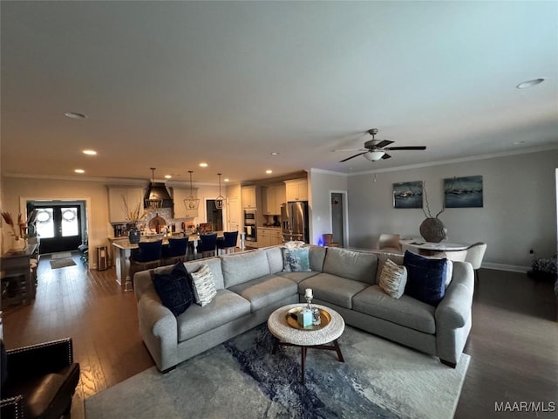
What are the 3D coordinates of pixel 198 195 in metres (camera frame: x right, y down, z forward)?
(-3.11, -0.56, 9.14)

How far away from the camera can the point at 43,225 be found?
381 inches

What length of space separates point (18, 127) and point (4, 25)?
7.11 feet

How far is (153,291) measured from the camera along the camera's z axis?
2.79 m

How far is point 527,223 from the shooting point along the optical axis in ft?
16.5

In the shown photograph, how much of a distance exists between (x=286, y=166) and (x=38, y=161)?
5.19 m

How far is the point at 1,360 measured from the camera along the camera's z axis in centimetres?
144

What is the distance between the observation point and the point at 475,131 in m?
3.62

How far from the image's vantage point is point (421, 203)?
21.2 feet

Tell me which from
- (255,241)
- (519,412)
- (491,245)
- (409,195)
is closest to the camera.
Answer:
(519,412)

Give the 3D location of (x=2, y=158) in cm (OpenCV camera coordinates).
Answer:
(-503, -93, 430)

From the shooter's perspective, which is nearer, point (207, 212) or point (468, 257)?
point (468, 257)

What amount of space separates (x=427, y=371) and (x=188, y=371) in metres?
2.29

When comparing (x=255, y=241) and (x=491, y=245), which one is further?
(x=255, y=241)

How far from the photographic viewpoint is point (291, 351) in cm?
259

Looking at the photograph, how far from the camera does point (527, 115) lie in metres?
3.03

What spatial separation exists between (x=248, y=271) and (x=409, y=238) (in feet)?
15.0

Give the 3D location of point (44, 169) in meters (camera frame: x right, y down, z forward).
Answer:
(-5.56, -0.94, 5.60)

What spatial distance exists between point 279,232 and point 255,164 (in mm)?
3034

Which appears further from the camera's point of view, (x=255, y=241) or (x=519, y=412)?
(x=255, y=241)

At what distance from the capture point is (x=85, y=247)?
26.7 feet

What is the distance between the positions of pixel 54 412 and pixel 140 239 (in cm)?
471

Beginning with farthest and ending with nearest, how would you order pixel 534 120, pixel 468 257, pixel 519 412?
pixel 468 257 → pixel 534 120 → pixel 519 412
